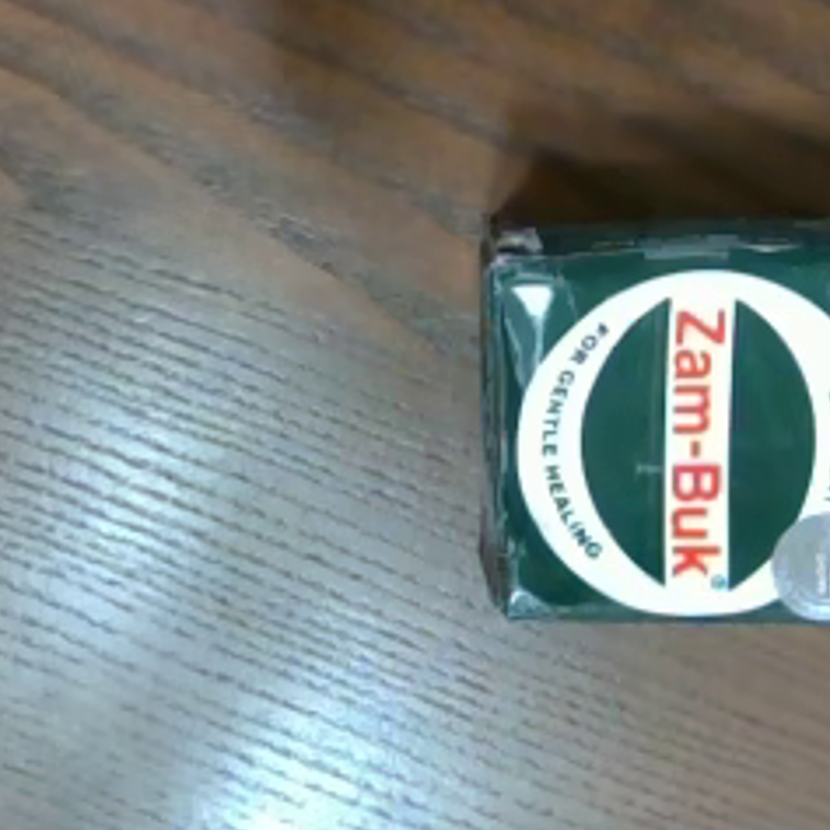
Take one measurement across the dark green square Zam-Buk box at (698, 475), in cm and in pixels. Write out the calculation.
True span: about 6.1 cm
Edge pixels: (698, 229), (698, 618)
Span in pixels = 618 - 229 = 389 px
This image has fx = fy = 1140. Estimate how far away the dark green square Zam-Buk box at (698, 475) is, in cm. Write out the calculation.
Depth = focal length * true span / span in pixels = 1140 * 6.1 / 389 = 17.9 cm
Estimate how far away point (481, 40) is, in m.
0.192
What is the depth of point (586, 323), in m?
0.173
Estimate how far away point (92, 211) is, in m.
0.205
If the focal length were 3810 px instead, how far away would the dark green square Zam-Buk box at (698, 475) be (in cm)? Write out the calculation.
Depth = focal length * true span / span in pixels = 3810 * 6.1 / 389 = 59.7 cm
